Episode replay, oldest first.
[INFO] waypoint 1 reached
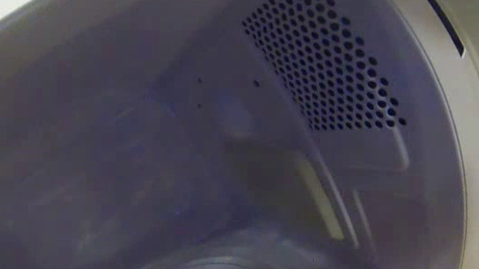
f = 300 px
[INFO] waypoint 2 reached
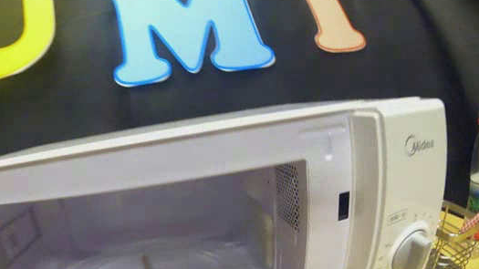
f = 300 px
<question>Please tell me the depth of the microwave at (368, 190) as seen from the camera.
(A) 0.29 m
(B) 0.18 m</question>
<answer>B</answer>
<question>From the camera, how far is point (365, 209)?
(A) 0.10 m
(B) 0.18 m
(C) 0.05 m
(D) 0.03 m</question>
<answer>B</answer>
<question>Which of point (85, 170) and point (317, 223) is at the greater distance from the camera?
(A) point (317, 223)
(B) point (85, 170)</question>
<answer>A</answer>
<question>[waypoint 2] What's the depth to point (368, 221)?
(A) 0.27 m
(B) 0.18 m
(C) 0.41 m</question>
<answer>B</answer>
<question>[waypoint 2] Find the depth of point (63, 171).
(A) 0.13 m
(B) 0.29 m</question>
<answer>A</answer>
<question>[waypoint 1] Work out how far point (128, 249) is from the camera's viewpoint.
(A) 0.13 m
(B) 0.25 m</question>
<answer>B</answer>
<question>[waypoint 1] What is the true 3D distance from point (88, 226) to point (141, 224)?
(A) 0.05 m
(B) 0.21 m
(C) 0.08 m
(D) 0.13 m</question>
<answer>A</answer>
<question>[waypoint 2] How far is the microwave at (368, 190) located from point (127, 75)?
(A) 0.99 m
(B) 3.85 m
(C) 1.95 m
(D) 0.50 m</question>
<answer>D</answer>
